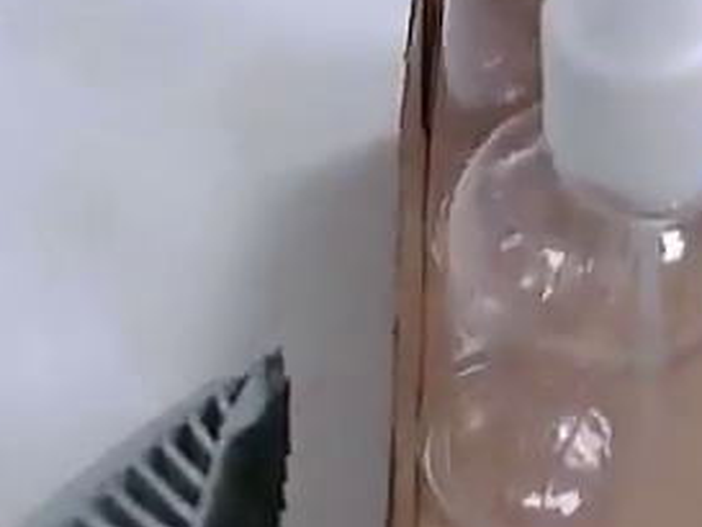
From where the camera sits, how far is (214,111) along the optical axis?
264 millimetres

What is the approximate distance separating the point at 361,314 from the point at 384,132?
47mm

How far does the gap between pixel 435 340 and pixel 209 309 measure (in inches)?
1.84

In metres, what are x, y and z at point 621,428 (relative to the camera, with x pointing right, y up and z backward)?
(0.052, -0.032, -0.226)

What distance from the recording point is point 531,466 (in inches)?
8.70

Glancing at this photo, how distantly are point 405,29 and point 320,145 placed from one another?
0.04 metres

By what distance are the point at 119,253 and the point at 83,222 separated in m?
0.01

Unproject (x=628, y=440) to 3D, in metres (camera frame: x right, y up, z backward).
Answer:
(0.053, -0.034, -0.225)

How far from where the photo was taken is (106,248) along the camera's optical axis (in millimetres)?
246

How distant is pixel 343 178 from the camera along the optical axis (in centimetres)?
25.6

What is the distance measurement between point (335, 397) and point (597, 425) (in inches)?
2.00

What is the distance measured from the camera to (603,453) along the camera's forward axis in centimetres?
22.3

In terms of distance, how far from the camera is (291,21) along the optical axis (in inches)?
10.91

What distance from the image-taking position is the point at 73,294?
24.0cm

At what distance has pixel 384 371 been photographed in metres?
0.23

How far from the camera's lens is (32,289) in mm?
241

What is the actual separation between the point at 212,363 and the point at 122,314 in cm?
2.2

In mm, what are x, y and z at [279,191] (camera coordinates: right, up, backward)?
(-16, 16, -253)
